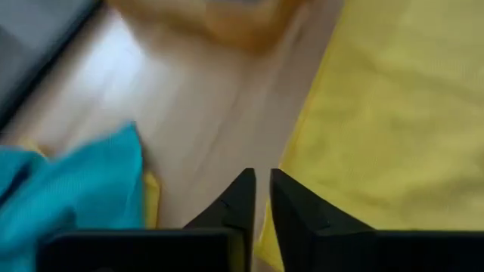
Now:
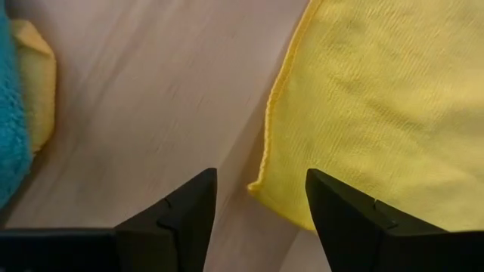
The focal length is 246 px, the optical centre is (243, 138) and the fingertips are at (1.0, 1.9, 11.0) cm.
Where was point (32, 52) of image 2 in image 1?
[150, 187]
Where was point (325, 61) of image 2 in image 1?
[307, 168]
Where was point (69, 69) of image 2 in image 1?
[165, 193]
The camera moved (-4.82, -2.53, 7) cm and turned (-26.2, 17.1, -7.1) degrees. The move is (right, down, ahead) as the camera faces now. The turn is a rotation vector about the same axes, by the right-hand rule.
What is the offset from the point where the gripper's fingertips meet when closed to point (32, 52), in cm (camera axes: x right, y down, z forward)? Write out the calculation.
Same point in image 1: (150, 187)
Lens distortion: small
Corrected for the turn = (150, 187) rotated by (26.2, -17.1, 7.1) degrees = (48, 50)
Shift in x = 48 - 32 = 16 px
Pixels from centre = 48 - 243 = -195 px
Depth = (focal length · move right - pixels from centre · move ahead) / shift = (246 · (-4.82) - (-195) · 7) / 16 = (-1185.72 - (-1365)) / 16 = 179.28 / 16 = 11.2 cm
Right of the camera ≈ -9.7 cm
Down from the camera ≈ -4.0 cm
Offset = (right, down, depth) - fingertips = (-9.7, -4.0, 11.2) - (1.0, 1.9, 11.0) = (-10.7, -5.9, 0.2) cm
Is that point where the fingertips would close? no
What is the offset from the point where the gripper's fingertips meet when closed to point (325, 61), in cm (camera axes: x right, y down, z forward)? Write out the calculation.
Same point in image 1: (307, 168)
Lens distortion: small
Corrected for the turn = (307, 168) rotated by (26.2, -17.1, 7.1) degrees = (235, 56)
Shift in x = 235 - 325 = -90 px
Pixels from centre = 235 - 243 = -8 px
Depth = (focal length · move right - pixels from centre · move ahead) / shift = (246 · (-4.82) - (-8) · 7) / (-90) = (-1185.72 - (-56)) / (-90) = -1129.72 / (-90) = 12.6 cm
Right of the camera = (x - centre x) · depth / focal length = (325 - 243) · 12.6 / 246 = 4.2 cm
Down from the camera = (y - centre y) · depth / focal length = (61 - 138) · 12.6 / 246 = -3.9 cm
Offset = (right, down, depth) - fingertips = (4.2, -3.9, 12.6) - (1.0, 1.9, 11.0) = (3.2, -5.8, 1.6) cm
Is that point where the fingertips would close? no
